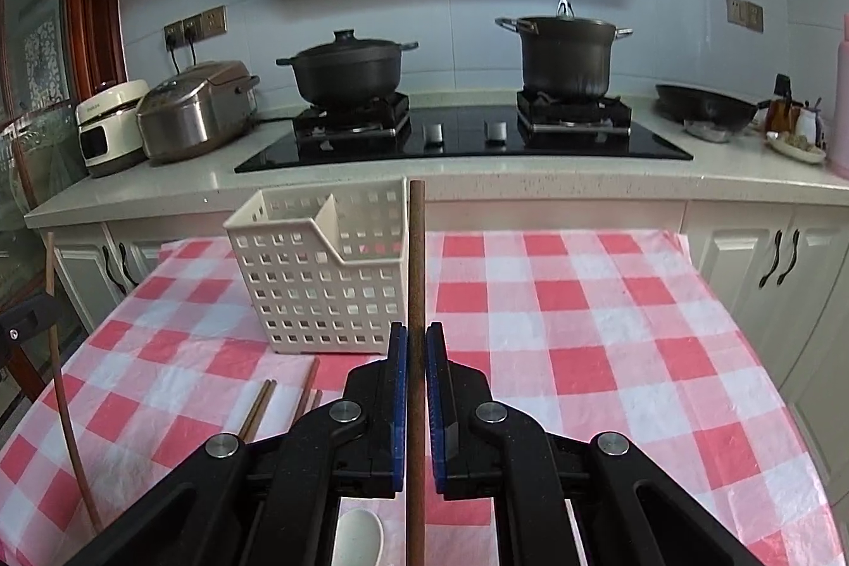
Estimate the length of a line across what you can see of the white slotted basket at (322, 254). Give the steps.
Physical span ≈ 16.1 cm
Edges: (315, 186), (318, 353)
Apparent span = √((318 - 315)² + (353 - 186)²) = 167 px
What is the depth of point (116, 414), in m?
0.287
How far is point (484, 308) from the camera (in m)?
0.411
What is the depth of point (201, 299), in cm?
46.7
